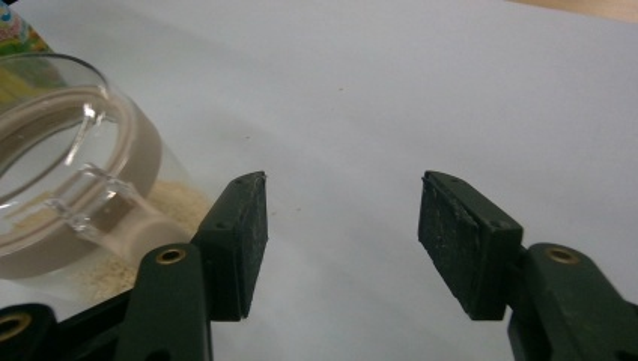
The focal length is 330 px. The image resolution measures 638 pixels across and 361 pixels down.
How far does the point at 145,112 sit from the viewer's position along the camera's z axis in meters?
0.28

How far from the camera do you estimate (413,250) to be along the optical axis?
169 millimetres

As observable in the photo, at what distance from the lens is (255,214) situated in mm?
90

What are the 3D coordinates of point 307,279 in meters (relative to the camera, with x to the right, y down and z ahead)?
(-0.005, 0.051, 0.170)

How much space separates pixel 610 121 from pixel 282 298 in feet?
0.71

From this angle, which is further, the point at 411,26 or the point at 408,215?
the point at 411,26

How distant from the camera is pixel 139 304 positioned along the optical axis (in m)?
0.06

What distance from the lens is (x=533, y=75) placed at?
0.23m

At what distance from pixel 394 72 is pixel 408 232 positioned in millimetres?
134

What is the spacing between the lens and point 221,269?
0.07m

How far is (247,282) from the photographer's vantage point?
0.255 feet

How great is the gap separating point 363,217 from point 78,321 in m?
0.14

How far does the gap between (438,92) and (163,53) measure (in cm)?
26.4

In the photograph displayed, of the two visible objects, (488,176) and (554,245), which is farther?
(488,176)

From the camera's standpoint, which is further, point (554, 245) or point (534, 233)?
point (534, 233)

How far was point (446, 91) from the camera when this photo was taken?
9.09 inches

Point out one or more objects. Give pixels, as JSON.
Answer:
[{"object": "cup", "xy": [68, 188]}]

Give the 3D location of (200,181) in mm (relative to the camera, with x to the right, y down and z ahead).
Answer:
(-79, 0, 221)
